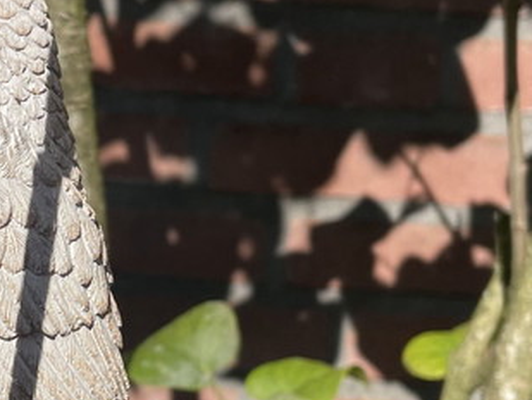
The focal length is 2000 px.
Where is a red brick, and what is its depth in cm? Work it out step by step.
Position in the image: (357, 166)
Edge pixels: (212, 156), (505, 173)
Apparent size = √((505 − 212)² + (173 − 156)²) = 293 px
True size ≈ 19.5 cm
Distance = focal length × true size ÷ apparent size = 2000 × 19.5 ÷ 293 = 133.1 cm
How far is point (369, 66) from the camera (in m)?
1.32
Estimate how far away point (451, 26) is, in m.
1.30
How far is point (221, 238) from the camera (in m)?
1.35
